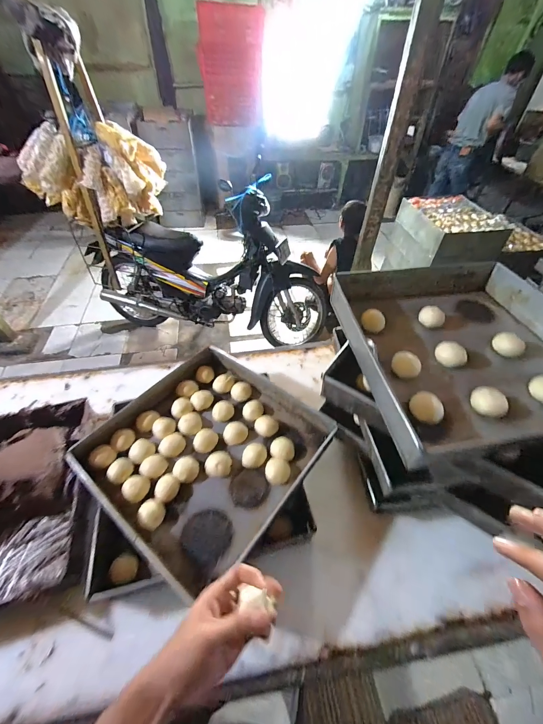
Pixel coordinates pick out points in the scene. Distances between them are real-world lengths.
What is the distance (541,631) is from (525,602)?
1.7 cm

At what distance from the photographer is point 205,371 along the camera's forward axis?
2.596 feet

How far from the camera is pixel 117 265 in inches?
83.00

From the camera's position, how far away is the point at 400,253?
8.222ft

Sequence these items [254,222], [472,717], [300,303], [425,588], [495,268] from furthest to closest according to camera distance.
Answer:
[300,303] → [254,222] → [472,717] → [495,268] → [425,588]

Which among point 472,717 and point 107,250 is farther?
point 107,250

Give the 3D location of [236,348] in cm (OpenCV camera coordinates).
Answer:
(-26.7, -10.6, 223.6)

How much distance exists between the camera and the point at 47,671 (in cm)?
47.4

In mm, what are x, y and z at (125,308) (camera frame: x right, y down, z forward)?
(-1183, -436, 2386)

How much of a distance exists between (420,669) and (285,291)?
1890 mm

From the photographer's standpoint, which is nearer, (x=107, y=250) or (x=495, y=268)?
(x=495, y=268)

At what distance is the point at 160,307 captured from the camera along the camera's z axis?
2.031 m

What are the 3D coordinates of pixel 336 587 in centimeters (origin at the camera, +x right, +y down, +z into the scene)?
(12.3, 42.4, 55.3)

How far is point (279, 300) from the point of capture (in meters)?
2.009

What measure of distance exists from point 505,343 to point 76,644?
941mm

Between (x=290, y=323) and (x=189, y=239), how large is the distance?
0.887 m

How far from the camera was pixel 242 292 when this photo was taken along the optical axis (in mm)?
2092

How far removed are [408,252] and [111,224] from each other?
2200mm

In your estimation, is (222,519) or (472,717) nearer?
(222,519)

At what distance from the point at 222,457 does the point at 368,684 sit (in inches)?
46.66

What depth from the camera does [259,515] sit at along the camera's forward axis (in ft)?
1.822

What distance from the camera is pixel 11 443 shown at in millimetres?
665

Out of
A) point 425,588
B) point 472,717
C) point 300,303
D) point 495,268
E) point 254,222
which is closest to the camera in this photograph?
point 425,588
